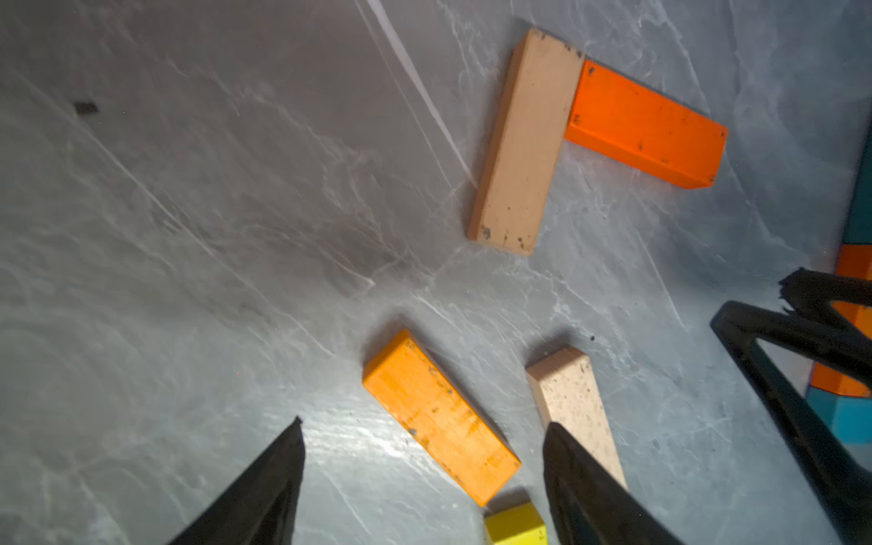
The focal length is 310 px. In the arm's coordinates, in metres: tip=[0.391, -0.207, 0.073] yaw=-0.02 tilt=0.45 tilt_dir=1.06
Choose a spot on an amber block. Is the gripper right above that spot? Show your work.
Amber block: pixel (438, 414)
Spot straight below the gripper: (406, 382)
Offset right in the image ~ 0.015 m
Offset up in the image ~ -0.016 m
Image right, in the arm's axes = (cos(yaw), sin(yaw)) = (cos(-0.02), sin(-0.02)) = (1.000, -0.020)
Image up, in the arm's axes = (-sin(yaw), cos(yaw)) = (0.020, 1.000)
Move = offset right * image right + offset up * image up = 0.015 * (1.000, -0.020) + (-0.016) * (0.020, 1.000) = (0.015, -0.016) m
New position = tip + move = (0.391, -0.207) + (0.015, -0.016) = (0.406, -0.223) m
Length of the move = sqrt(0.015**2 + (-0.016)**2) = 0.022 m
Lined up (within 0.02 m)? 0.022 >= 0.02, so no
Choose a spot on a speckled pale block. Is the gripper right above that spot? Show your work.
Speckled pale block: pixel (572, 406)
Spot straight below the gripper: (406, 382)
Offset right in the image ~ 0.084 m
Offset up in the image ~ -0.019 m
Image right, in the arm's axes = (cos(yaw), sin(yaw)) = (cos(-0.02), sin(-0.02)) = (1.000, -0.020)
Image up, in the arm's axes = (-sin(yaw), cos(yaw)) = (0.020, 1.000)
Move = offset right * image right + offset up * image up = 0.084 * (1.000, -0.020) + (-0.019) * (0.020, 1.000) = (0.084, -0.021) m
New position = tip + move = (0.391, -0.207) + (0.084, -0.021) = (0.475, -0.228) m
Length of the move = sqrt(0.084**2 + (-0.021)**2) = 0.087 m
Lined up (within 0.02 m)? 0.087 >= 0.02, so no
